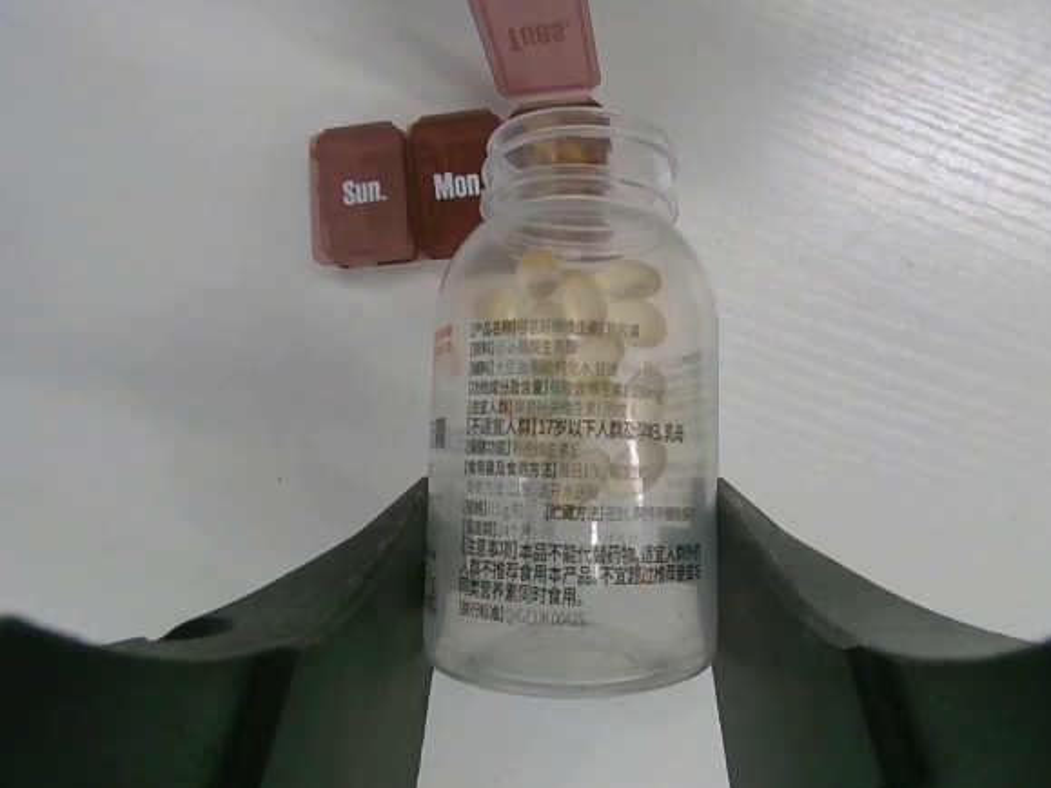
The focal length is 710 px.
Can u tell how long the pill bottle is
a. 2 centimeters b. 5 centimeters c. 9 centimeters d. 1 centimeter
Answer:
c
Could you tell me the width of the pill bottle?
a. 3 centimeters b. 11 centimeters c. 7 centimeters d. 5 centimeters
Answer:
d
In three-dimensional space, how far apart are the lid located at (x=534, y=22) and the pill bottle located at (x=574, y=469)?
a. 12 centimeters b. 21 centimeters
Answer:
a
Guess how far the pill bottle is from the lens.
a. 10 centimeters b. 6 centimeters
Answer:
a
